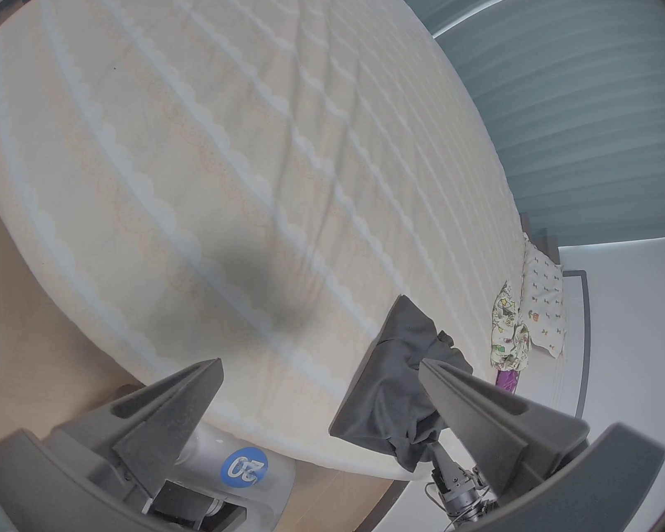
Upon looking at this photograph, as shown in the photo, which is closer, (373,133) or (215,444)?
(215,444)

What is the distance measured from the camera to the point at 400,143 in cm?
30.9

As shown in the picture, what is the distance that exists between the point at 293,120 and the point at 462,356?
43.7 centimetres

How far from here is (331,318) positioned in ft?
0.687

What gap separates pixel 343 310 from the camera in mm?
220

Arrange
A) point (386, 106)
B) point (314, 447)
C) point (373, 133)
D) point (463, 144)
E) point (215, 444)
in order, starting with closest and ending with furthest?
point (215, 444) < point (314, 447) < point (373, 133) < point (386, 106) < point (463, 144)

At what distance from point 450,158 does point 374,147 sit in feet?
0.973

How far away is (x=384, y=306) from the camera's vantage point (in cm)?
26.0

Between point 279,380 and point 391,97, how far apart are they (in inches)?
17.62

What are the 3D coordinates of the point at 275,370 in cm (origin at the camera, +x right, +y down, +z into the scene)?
(-4.8, 9.2, 17.2)

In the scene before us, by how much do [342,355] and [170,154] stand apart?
0.241 metres

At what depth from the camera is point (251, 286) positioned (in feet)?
0.539

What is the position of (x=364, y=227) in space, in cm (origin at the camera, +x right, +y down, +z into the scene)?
(3.7, -4.4, 24.5)

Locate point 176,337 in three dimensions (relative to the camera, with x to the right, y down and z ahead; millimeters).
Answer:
(-112, 53, 128)

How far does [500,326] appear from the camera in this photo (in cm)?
56.0

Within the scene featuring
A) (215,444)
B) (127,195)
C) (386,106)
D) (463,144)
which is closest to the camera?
(127,195)

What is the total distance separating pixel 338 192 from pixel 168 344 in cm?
20.9

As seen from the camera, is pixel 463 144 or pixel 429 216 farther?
pixel 463 144

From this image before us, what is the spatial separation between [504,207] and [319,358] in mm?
1089

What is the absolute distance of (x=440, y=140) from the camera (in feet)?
1.365

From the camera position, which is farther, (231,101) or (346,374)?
(346,374)

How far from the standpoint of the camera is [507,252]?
77.4 centimetres

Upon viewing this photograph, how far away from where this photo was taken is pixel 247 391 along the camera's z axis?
156 millimetres
